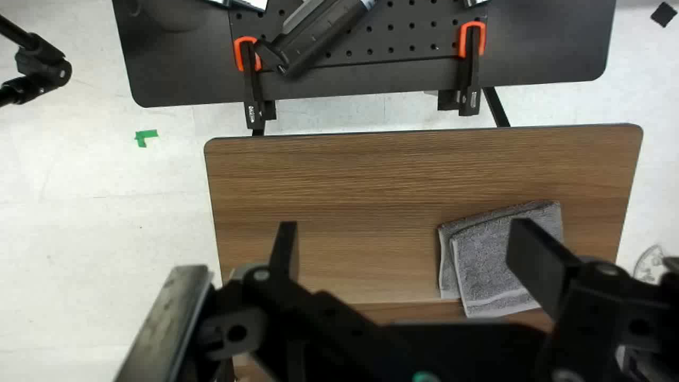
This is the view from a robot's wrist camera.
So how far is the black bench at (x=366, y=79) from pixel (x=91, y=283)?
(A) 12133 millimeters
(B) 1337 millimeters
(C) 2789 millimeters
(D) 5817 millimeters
(B) 1337 millimeters
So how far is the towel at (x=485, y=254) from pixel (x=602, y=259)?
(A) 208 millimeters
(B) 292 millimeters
(A) 208 millimeters
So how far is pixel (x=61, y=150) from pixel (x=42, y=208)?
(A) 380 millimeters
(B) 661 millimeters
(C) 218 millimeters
(C) 218 millimeters
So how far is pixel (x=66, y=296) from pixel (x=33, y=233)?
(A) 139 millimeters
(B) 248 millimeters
(B) 248 millimeters
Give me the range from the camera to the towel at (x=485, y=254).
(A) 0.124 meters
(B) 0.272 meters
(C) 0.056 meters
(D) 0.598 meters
(D) 0.598 meters
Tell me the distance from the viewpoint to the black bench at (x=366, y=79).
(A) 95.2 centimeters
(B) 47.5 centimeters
(B) 47.5 centimeters
